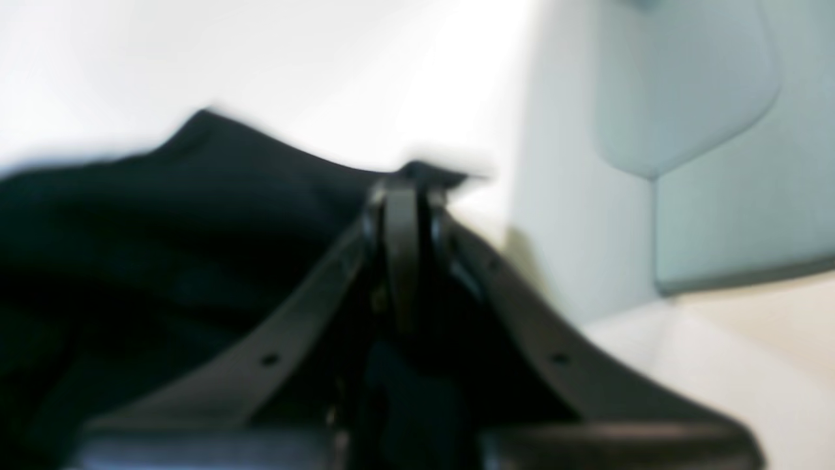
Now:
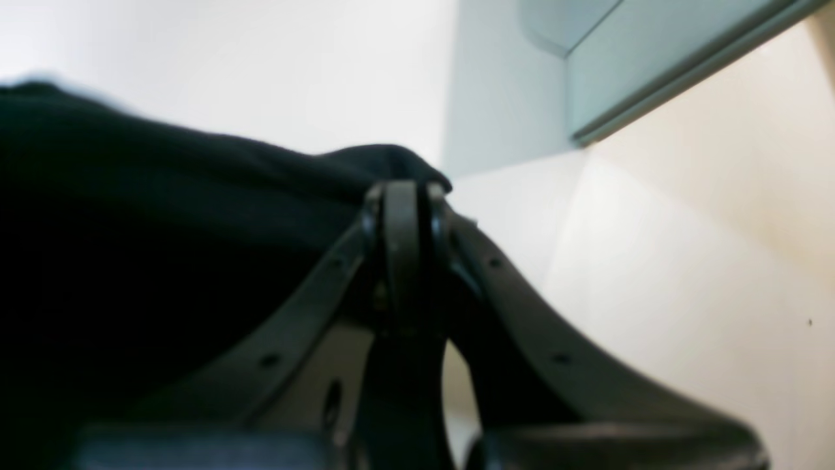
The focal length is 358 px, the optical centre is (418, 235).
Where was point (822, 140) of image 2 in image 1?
out of view
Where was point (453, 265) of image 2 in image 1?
on the gripper
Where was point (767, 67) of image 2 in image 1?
out of view
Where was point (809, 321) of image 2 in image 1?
out of view
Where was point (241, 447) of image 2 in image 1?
on the gripper
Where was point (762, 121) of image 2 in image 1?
out of view
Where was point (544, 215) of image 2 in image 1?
hidden
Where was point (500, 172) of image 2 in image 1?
hidden
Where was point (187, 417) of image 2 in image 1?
on the gripper
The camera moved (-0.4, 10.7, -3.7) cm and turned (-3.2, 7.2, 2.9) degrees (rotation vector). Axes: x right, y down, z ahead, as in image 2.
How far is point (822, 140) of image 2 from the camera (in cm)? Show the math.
In image 1: out of view, so can't triangulate
Depth by eye ≈ 55.9 cm
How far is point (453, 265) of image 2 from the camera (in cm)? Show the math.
In image 1: it moves with the camera, so can't triangulate
Depth by eye ≈ 8.9 cm
